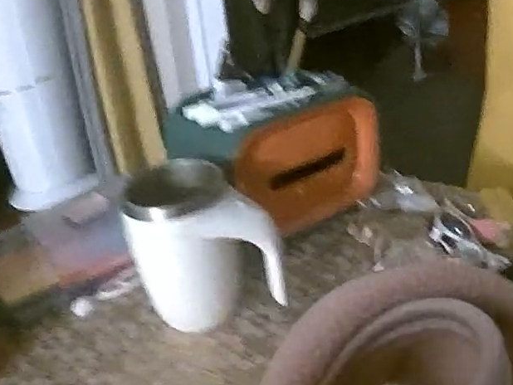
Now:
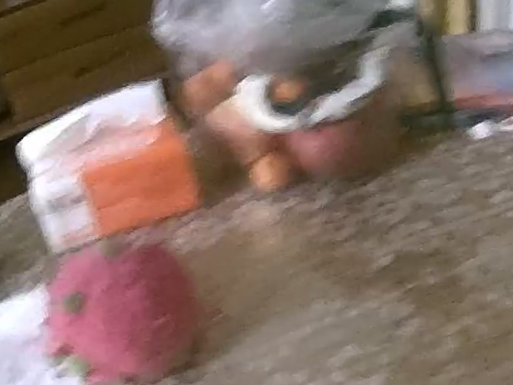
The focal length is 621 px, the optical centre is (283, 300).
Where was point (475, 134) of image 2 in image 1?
[77, 312]
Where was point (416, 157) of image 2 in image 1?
[19, 356]
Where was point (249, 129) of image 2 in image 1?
out of view
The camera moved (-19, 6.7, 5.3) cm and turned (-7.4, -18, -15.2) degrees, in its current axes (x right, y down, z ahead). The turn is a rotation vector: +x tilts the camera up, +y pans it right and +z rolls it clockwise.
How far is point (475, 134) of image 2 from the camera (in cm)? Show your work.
In image 1: (77, 312)
Lens distortion: too large to triangulate
Estimated depth ≈ 57.7 cm
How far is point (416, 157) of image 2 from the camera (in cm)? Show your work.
In image 1: (19, 356)
Lens distortion: too large to triangulate
Estimated depth ≈ 55.6 cm
